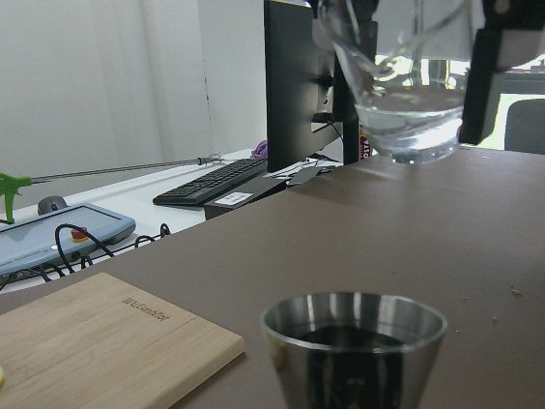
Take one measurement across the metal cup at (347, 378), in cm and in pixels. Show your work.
Actual size ≈ 3.4 cm
Edge pixels: (279, 378), (426, 378)
Size in pixels = 426 - 279 = 147 px
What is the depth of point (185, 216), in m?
1.064
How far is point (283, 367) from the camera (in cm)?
10.4
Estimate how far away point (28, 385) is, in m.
0.368
